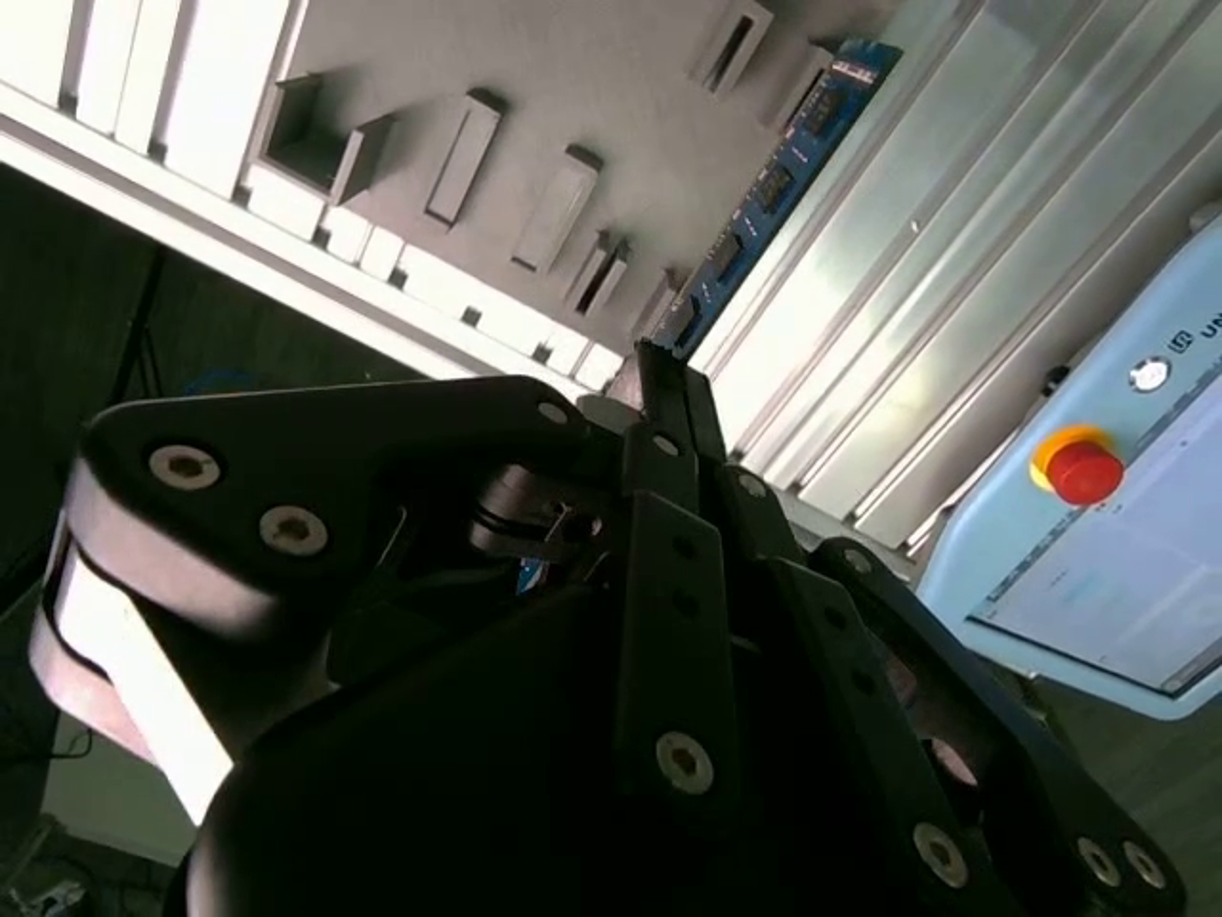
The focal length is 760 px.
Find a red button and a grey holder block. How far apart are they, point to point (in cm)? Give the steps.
Red button: at (1083, 472), depth ≈ 33.7 cm
Grey holder block: at (337, 167), depth ≈ 32.4 cm
Difference in the image plane ≈ 35.6 cm
Depth difference = 33.7 − 32.4 = 1.3 cm
Distance = √(difference in the image plane² + depth difference²) = √(35.6² + 1.3²) = 35.6 cm
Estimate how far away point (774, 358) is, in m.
0.38
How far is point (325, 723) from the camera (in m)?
0.06
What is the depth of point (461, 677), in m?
0.07
